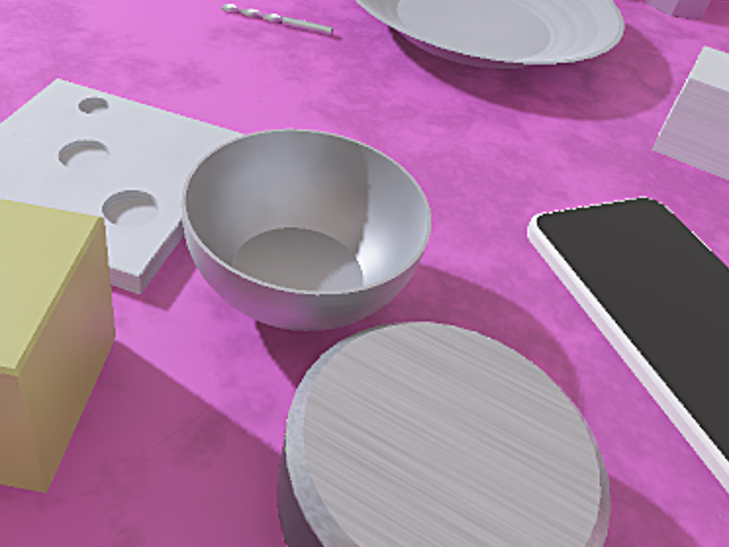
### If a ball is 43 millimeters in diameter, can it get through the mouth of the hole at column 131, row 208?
no

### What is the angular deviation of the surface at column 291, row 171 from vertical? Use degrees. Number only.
22

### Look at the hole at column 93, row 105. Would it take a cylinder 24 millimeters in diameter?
no

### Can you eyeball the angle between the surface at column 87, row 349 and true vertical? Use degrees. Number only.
0

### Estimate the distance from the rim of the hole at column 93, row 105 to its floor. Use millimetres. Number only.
4

